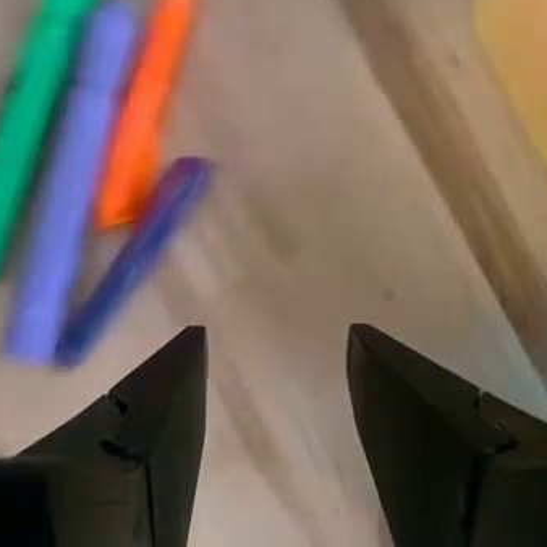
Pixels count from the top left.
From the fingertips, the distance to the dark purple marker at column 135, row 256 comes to 79 millimetres.
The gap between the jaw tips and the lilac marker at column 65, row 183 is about 94 millimetres.
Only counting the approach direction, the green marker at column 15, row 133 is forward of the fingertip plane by 74 millimetres.
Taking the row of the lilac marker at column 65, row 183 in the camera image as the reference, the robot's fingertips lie below it.
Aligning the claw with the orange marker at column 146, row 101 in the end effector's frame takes 36 millimetres to the left and 44 millimetres up.
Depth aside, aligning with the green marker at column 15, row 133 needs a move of 77 millimetres to the left and 34 millimetres up.
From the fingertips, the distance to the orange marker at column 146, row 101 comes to 97 millimetres.
